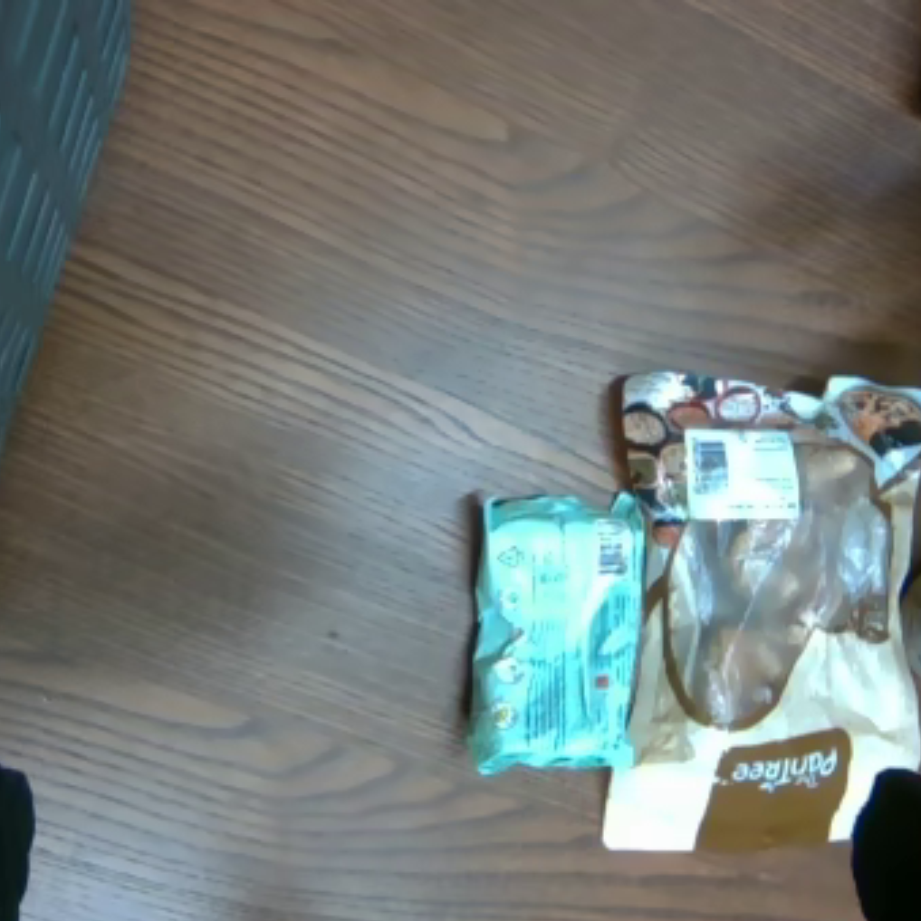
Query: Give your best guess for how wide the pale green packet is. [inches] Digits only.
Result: 2.7
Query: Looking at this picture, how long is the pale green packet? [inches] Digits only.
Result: 4.5
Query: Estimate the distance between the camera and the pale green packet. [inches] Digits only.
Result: 15.0
